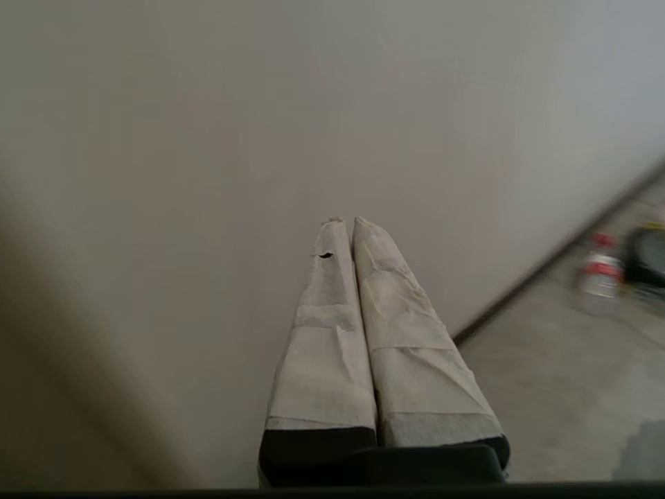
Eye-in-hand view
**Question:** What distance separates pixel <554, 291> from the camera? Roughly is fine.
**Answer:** about 99 centimeters

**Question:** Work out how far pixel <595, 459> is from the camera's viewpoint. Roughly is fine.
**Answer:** about 74 centimeters

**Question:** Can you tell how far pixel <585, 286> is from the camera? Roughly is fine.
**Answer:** about 100 centimeters

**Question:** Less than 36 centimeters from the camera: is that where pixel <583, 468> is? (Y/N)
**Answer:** N

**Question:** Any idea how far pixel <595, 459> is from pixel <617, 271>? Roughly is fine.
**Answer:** about 46 centimeters

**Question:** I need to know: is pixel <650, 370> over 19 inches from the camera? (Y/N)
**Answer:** Y

